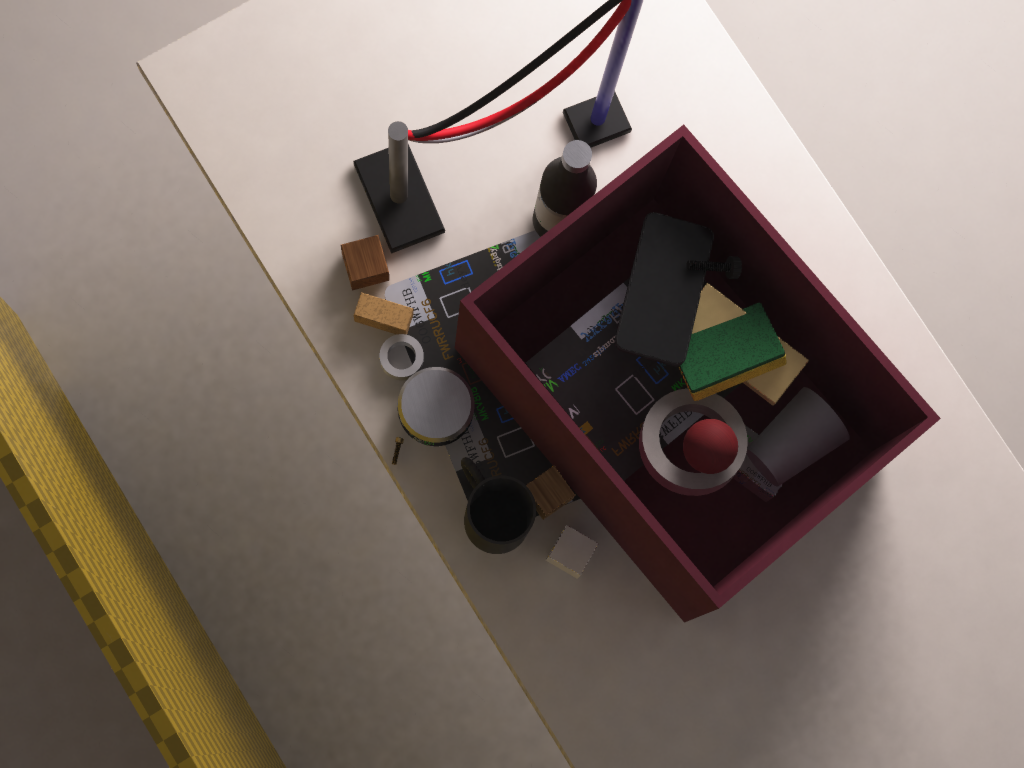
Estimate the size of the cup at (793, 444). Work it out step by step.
Real span ≈ 10.1 cm
Edges: (763, 475), (830, 408)
Apparent span = sqrt((830 - 763)^2 + (475 - 408)^2) = 95 px
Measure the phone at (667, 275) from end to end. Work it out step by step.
Real span ≈ 15.7 cm
Edges: (647, 358), (681, 220)
Apparent span = sqrt((681 - 647)^2 + (358 - 220)^2) = 142 px
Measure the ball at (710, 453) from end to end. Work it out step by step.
Real span ≈ 5.5 cm
Edges: (710, 419), (710, 473)
Apparent span = 473 - 419 = 54 px
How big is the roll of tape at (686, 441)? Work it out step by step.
Real span ≈ 11.2 cm
Edges: (640, 432), (745, 453)
Apparent span = sqrt((745 - 640)^2 + (453 - 432)^2) = 107 px
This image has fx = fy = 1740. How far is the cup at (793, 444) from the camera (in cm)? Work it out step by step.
Depth = focal length * real span / apparent span = 1740 * 10.1 / 95 = 185.0 cm
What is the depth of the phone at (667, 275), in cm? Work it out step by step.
Depth = focal length * real span / apparent span = 1740 * 15.7 / 142 = 192.4 cm
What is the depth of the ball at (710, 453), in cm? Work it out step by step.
Depth = focal length * real span / apparent span = 1740 * 5.5 / 54 = 177.2 cm
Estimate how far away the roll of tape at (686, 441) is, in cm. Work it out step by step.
Depth = focal length * real span / apparent span = 1740 * 11.2 / 107 = 182.1 cm
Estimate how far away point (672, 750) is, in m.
1.898
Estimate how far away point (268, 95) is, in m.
2.018
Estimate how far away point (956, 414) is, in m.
1.991
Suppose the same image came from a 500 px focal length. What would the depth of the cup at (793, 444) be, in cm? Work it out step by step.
Depth = focal length * real span / apparent span = 500 * 10.1 / 95 = 53.2 cm
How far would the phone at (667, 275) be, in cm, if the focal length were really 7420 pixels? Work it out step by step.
Depth = focal length * real span / apparent span = 7420 * 15.7 / 142 = 820.4 cm
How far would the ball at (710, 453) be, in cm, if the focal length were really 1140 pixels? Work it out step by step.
Depth = focal length * real span / apparent span = 1140 * 5.5 / 54 = 116.1 cm
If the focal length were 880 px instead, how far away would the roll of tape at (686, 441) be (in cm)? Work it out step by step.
Depth = focal length * real span / apparent span = 880 * 11.2 / 107 = 92.1 cm
